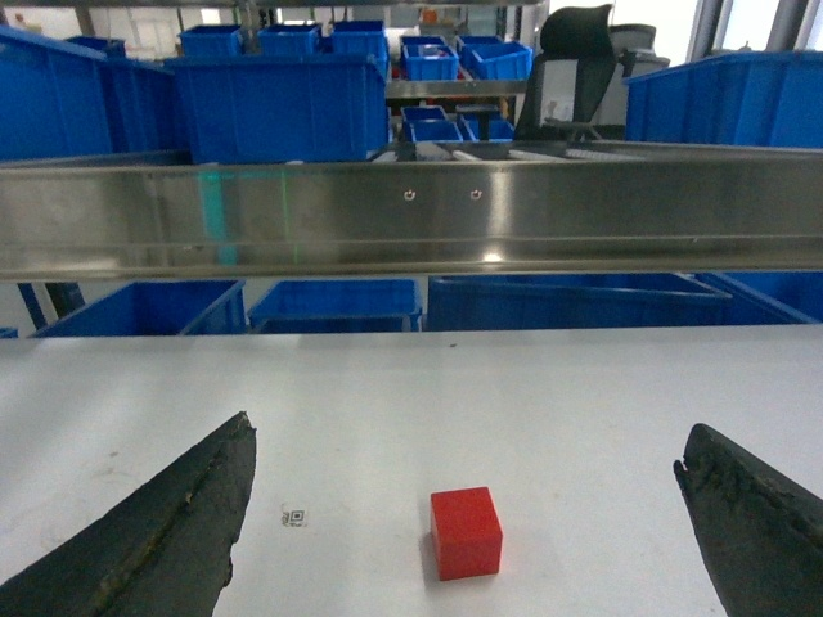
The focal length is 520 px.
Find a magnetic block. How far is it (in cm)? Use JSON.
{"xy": [463, 532], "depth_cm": 28.3}
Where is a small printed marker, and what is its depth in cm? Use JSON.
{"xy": [295, 517], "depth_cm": 33.8}
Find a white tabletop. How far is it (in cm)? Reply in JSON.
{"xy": [578, 386], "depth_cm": 46.3}
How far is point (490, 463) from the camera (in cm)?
37.9
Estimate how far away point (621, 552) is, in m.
0.313
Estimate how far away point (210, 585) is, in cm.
8.3
